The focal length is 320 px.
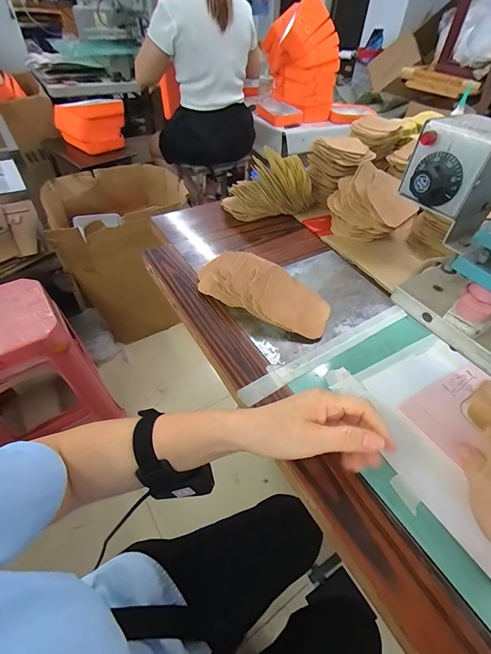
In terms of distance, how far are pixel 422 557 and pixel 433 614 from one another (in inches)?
1.42

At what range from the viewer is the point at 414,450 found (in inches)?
12.78

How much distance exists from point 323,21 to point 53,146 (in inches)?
54.95

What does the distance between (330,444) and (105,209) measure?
1.382 meters

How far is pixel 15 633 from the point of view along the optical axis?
8.16 inches

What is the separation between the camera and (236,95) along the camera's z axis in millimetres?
1329

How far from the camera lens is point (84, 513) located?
88.9cm

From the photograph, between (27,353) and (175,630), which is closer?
(175,630)

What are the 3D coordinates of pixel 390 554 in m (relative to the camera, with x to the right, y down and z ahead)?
(0.121, 0.190, 0.269)

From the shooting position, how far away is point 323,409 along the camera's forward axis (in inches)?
11.32

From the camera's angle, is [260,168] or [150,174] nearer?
[260,168]

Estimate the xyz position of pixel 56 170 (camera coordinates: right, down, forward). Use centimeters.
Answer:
(-79.0, -65.6, 135.2)

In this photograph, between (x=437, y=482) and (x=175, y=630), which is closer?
(x=437, y=482)

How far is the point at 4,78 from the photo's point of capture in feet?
3.809

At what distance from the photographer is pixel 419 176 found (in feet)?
1.026

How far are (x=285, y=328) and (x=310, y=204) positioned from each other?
326 millimetres

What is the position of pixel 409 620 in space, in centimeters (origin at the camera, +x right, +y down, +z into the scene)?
(12.4, 22.2, 24.4)

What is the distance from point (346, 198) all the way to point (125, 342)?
1.086m

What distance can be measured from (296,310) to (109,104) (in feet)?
4.477

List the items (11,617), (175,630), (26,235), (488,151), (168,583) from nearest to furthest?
1. (11,617)
2. (488,151)
3. (175,630)
4. (168,583)
5. (26,235)

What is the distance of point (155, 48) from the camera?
1179mm

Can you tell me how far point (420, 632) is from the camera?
239mm

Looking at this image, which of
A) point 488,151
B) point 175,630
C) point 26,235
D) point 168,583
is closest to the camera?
point 488,151
